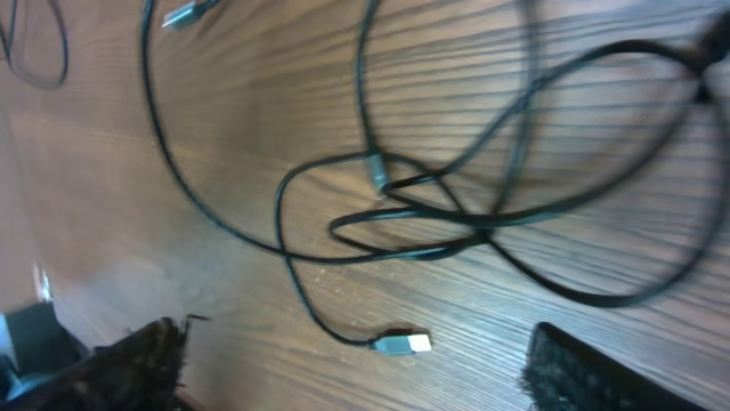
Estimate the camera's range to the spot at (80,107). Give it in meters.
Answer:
0.481
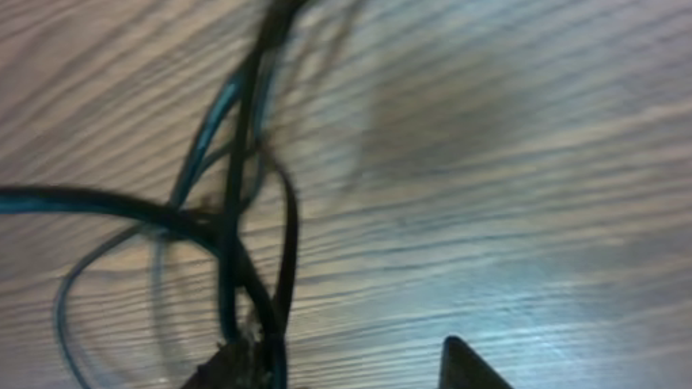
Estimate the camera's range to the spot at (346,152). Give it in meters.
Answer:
0.205
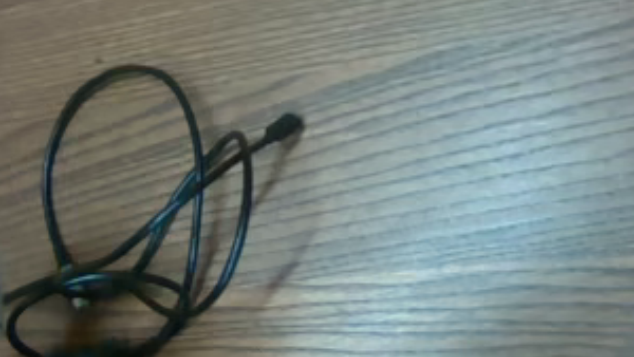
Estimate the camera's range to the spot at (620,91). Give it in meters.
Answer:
0.356
